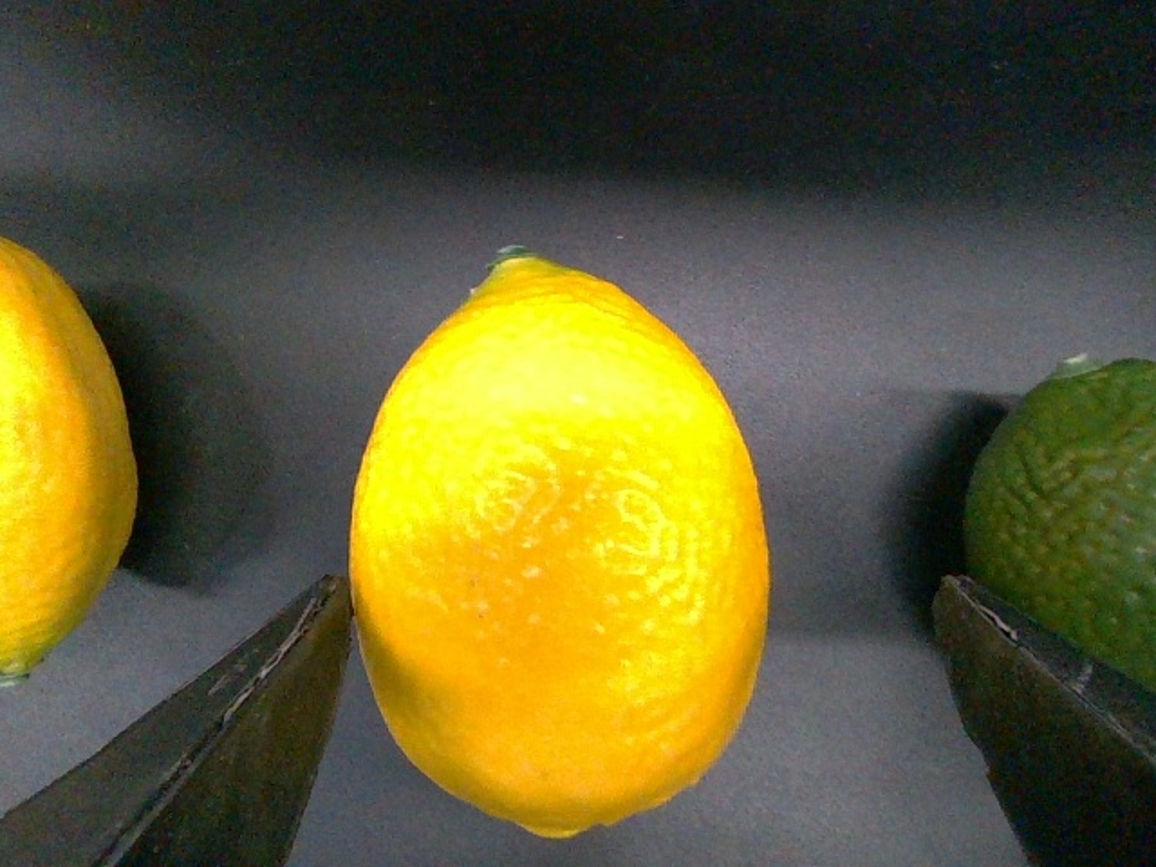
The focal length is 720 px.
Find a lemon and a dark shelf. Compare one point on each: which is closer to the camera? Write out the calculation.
Lemon: at (560, 559), depth ≈ 8.5 cm
Dark shelf: at (851, 253), depth ≈ 14.7 cm
Comparison: 8.5 < 14.7
Closer: lemon
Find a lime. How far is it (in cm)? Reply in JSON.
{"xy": [1077, 506], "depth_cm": 10.9}
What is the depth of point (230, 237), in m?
0.149
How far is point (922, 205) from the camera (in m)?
0.146
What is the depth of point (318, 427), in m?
0.148
